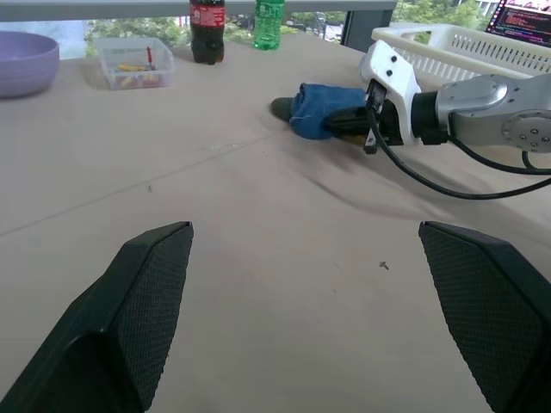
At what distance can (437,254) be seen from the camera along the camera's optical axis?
0.312 feet

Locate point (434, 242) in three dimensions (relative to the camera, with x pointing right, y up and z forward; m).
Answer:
(0.046, -0.009, 0.097)

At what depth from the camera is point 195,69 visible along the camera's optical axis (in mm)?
567

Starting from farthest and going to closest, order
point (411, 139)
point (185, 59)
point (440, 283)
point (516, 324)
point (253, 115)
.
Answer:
point (185, 59)
point (253, 115)
point (411, 139)
point (440, 283)
point (516, 324)

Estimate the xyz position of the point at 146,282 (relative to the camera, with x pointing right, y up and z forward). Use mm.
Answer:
(-26, -15, 70)

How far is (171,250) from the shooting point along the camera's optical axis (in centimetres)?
8.6

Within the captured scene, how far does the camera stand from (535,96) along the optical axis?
0.878 feet

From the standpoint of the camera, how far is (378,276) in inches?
9.70

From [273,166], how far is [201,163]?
0.073 m

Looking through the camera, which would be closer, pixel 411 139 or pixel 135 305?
pixel 135 305

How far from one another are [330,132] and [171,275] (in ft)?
1.179

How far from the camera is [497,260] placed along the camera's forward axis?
0.070m

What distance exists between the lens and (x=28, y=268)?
0.220m

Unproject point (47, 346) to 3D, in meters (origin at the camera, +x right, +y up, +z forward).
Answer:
(-0.038, -0.023, 0.056)

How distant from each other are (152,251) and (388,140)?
32.2cm

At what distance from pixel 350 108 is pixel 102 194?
279mm

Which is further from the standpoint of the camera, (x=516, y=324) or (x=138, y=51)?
(x=138, y=51)

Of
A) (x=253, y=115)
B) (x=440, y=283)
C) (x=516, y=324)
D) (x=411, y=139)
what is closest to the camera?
(x=516, y=324)

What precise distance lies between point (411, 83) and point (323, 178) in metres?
0.122

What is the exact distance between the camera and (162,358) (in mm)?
78

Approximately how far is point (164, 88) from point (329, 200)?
320mm

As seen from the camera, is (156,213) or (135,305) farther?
(156,213)

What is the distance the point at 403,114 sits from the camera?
1.039ft
